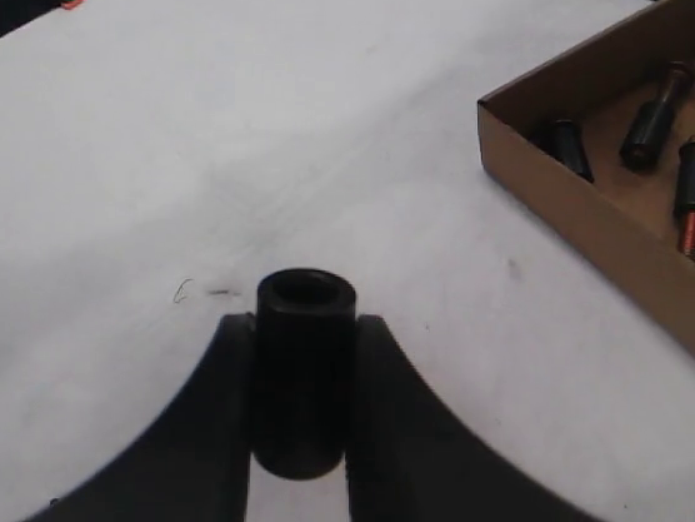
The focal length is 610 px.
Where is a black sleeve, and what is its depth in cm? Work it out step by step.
Pixel: (303, 373)
Edges: (295, 480), (309, 269)
Apparent size = √((309 − 295)² + (480 − 269)²) = 211 px
True size ≈ 3.6 cm
Distance from the camera = focal length × true size / apparent size = 610 × 3.6 / 211 = 10.4 cm
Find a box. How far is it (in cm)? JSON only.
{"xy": [576, 190], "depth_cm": 27.3}
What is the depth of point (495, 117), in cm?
30.4
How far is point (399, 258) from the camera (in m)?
0.32
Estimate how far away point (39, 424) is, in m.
0.31
